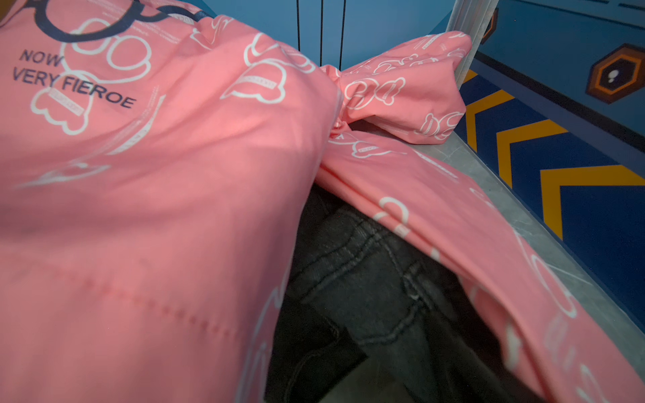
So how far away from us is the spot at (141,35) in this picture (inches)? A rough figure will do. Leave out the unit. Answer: 5
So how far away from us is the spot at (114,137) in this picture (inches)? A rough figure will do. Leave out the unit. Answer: 4
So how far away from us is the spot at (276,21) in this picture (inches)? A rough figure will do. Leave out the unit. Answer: 14
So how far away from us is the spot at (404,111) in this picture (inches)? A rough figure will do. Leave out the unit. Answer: 10
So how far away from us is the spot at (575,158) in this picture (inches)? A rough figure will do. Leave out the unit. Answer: 10
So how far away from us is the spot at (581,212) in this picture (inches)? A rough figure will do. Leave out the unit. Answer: 10
